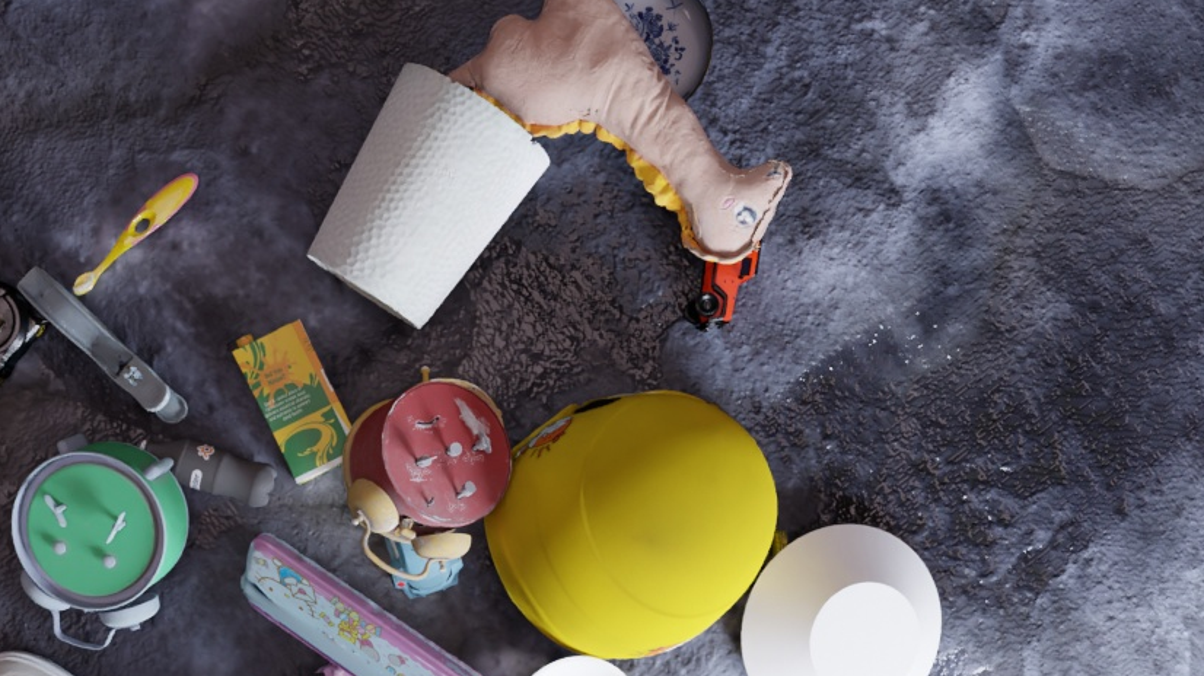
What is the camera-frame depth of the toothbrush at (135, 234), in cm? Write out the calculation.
Edge pixels: (72, 288), (197, 174)
Real size across the line of sight ~ 13.4 cm
Apparent size = sqrt((197 - 72)**2 + (288 - 174)**2) = 169 px
Focal length ~ 1340 px
Depth = focal length * real size / apparent size = 1340 * 13.4 / 169 = 106.2 cm
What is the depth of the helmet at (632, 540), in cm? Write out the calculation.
Edge pixels: (485, 524), (776, 524)
Real size across the line of sight ~ 22.3 cm
Apparent size = 776 - 485 = 291 px
Depth = focal length * real size / apparent size = 1340 * 22.3 / 291 = 102.7 cm
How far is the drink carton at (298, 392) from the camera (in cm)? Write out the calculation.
Edge pixels: (249, 335), (318, 477)
Real size across the line of sight ~ 12.5 cm
Apparent size = sqrt((318 - 249)**2 + (477 - 335)**2) = 158 px
Depth = focal length * real size / apparent size = 1340 * 12.5 / 158 = 106.0 cm
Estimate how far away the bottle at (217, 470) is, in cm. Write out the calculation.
Edge pixels: (142, 446), (275, 485)
Real size across the line of sight ~ 11.0 cm
Apparent size = sqrt((275 - 142)**2 + (485 - 446)**2) = 139 px
Depth = focal length * real size / apparent size = 1340 * 11.0 / 139 = 106.0 cm
